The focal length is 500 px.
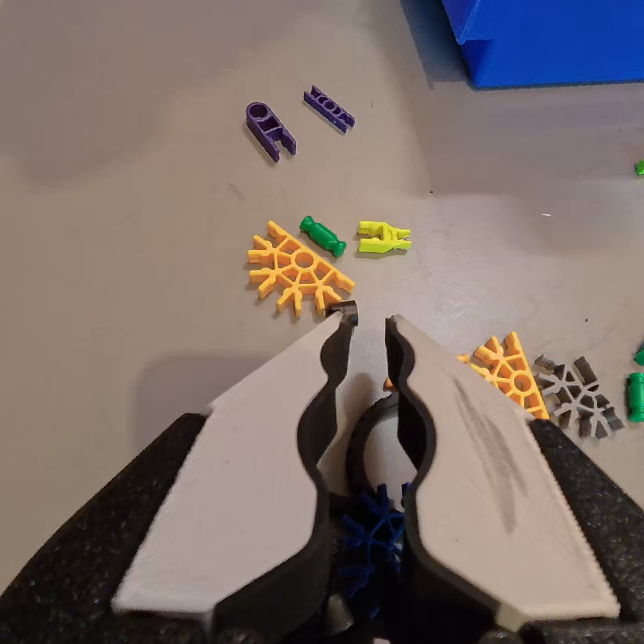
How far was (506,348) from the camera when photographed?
0.573ft

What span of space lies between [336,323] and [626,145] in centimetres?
18.3

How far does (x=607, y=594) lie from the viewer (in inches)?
2.28

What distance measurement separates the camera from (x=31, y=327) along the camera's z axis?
16.7 centimetres

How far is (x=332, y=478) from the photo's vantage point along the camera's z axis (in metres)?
0.15

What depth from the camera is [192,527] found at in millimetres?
73

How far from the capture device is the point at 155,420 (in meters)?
0.16

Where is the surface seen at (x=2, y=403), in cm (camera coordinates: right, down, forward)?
(-9.3, 2.6, 15.6)

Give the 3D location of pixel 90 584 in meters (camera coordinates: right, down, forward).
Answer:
(-0.030, 0.035, 0.066)

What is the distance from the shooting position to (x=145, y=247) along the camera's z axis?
18.2 centimetres

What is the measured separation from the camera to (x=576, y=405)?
16.0cm

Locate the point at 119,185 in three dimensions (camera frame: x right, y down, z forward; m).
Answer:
(-0.070, -0.046, 0.192)

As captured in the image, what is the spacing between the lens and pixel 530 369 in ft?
0.54
